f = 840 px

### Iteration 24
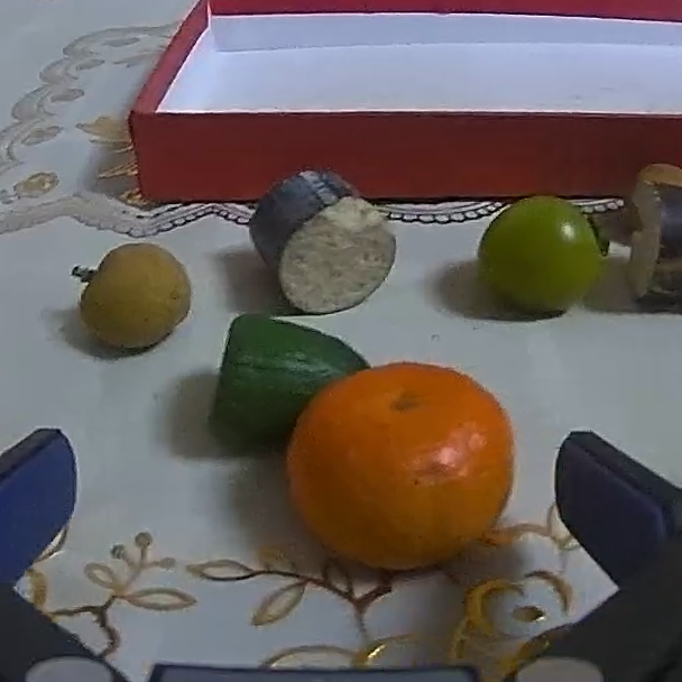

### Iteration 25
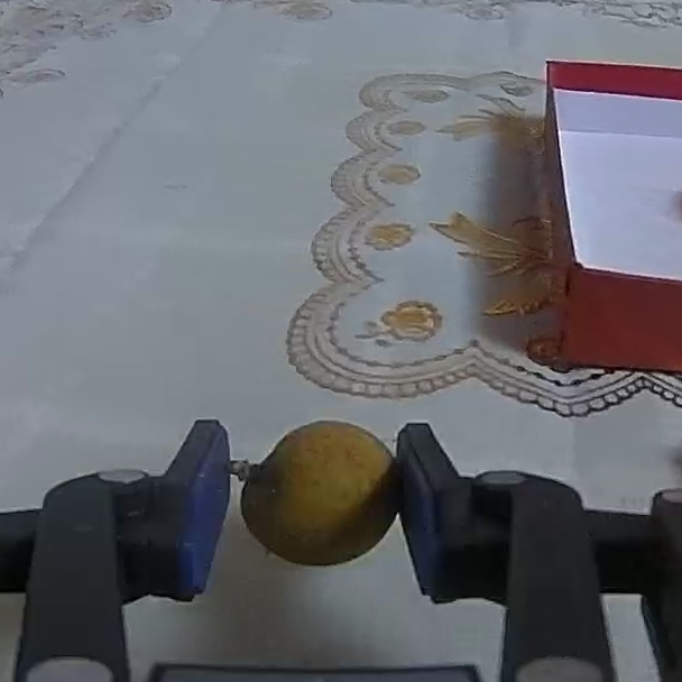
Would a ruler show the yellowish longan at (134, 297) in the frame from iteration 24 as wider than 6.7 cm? no
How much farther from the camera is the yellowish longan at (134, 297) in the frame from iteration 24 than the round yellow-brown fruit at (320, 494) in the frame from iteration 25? 8.2 cm
